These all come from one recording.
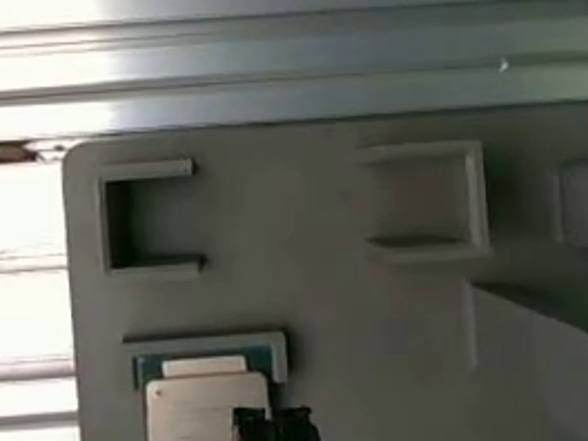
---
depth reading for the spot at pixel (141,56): 32 cm
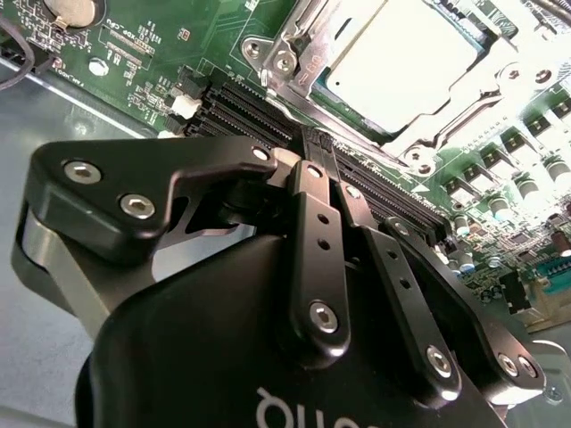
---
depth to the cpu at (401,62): 13 cm
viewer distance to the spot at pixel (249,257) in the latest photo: 8 cm
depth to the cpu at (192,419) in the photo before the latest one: 31 cm
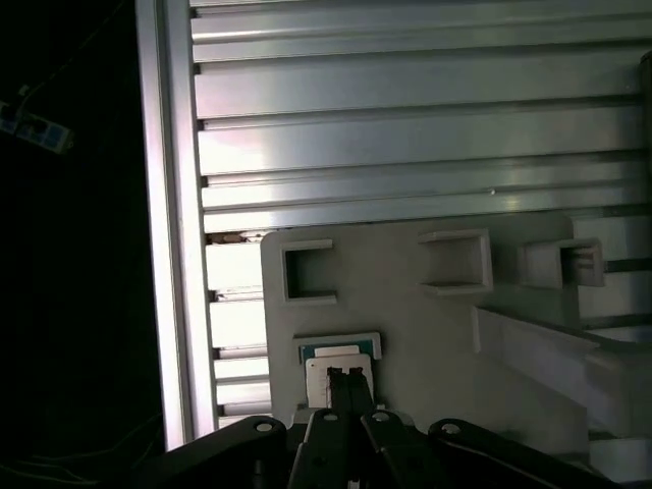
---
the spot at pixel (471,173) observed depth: 28 cm
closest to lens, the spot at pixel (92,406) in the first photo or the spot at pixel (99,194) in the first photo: the spot at pixel (99,194) in the first photo
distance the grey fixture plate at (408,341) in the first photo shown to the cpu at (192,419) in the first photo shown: 8 cm
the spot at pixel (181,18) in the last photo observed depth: 28 cm
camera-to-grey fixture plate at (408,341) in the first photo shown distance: 33 cm
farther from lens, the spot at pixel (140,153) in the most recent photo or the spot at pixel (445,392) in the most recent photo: the spot at pixel (140,153) in the most recent photo
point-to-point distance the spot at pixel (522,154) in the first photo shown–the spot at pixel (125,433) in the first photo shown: 18 cm
